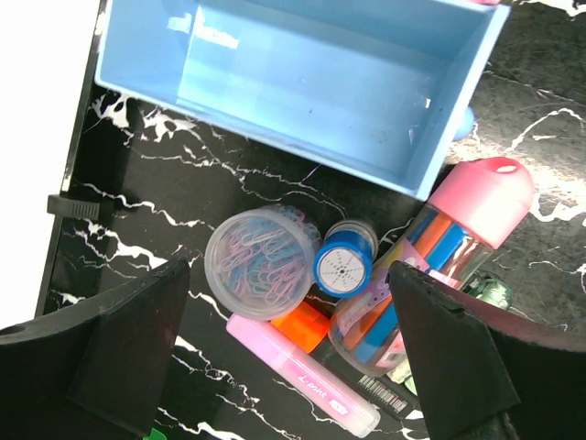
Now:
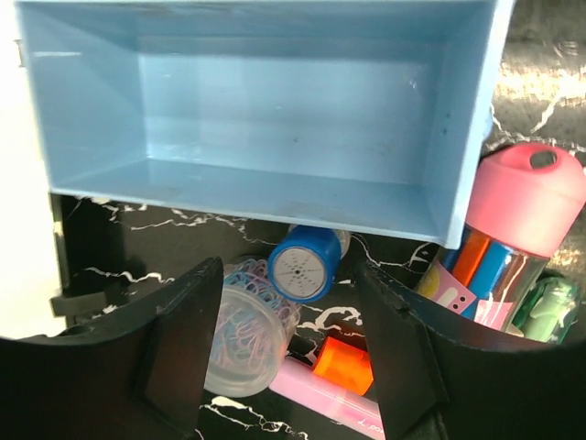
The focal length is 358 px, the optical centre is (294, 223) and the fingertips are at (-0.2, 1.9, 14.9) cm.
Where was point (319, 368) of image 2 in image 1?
[276, 320]
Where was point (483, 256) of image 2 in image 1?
[443, 236]
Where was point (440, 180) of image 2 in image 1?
[423, 153]
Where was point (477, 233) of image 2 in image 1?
[442, 215]
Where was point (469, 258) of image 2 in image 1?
[430, 236]
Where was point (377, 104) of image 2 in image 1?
[385, 97]
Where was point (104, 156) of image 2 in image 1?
[145, 75]
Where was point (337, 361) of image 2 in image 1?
[294, 317]
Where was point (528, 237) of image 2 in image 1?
[483, 224]
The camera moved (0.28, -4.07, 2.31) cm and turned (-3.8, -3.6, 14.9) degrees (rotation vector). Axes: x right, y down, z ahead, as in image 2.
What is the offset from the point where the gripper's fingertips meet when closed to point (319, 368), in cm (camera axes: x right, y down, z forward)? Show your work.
Same point in image 1: (276, 320)
Lens distortion: small
Without the rotation = (276, 320) rotated by (3.8, 3.6, -14.9) degrees = (320, 294)
Shift in y = 294 - 368 = -74 px
Pixels from centre = 294 - 223 = 71 px
Depth = (focal length * move down - pixels from centre * move ahead) / shift = (358 * (-4.07) - 71 * 2.31) / (-74) = (-1457.06 - 164.01) / (-74) = -1621.07 / (-74) = 21.9 cm
Right of the camera = (x - centre x) * depth / focal length = (319 - 294) * 21.9 / 358 = 1.5 cm
Down from the camera = (y - centre y) * depth / focal length = (368 - 223) * 21.9 / 358 = 8.9 cm
Offset = (right, down, depth) - fingertips = (1.5, 8.9, 21.9) - (-0.2, 1.9, 14.9) = (1.7, 7.0, 7.0) cm
Would closing now pinch that exact spot? no
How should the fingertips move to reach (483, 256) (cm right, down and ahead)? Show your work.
Same point in image 1: (443, 236)
Lens distortion: small
Without the rotation = (443, 236) rotated by (3.8, 3.6, -14.9) degrees = (466, 170)
Shift in y = 170 - 256 = -86 px
Pixels from centre = 170 - 223 = -53 px
Depth = (focal length * move down - pixels from centre * move ahead) / shift = (358 * (-4.07) - (-53) * 2.31) / (-86) = (-1457.06 - (-122.43)) / (-86) = -1334.63 / (-86) = 15.5 cm
Right of the camera = (x - centre x) * depth / focal length = (483 - 294) * 15.5 / 358 = 8.2 cm
Down from the camera = (y - centre y) * depth / focal length = (256 - 223) * 15.5 / 358 = 1.4 cm
Offset = (right, down, depth) - fingertips = (8.2, 1.4, 15.5) - (-0.2, 1.9, 14.9) = (8.4, -0.5, 0.6) cm
Would closing now pinch that exact spot? no
